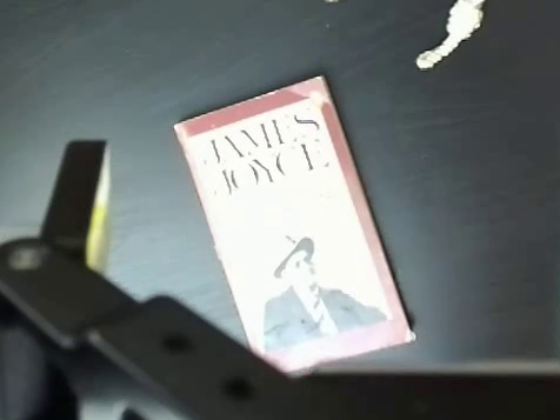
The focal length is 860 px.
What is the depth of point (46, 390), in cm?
11.5
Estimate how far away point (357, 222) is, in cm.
57.6
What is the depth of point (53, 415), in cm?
11.4
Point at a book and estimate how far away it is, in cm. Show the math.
Pixel: (266, 147)
Opposite edges: (219, 257), (368, 206)
Apparent size = sqrt((368 - 219)**2 + (257 - 206)**2) = 157 px
Actual size ~ 10.8 cm
Distance from the camera = focal length * actual size / apparent size = 860 * 10.8 / 157 = 59.2 cm
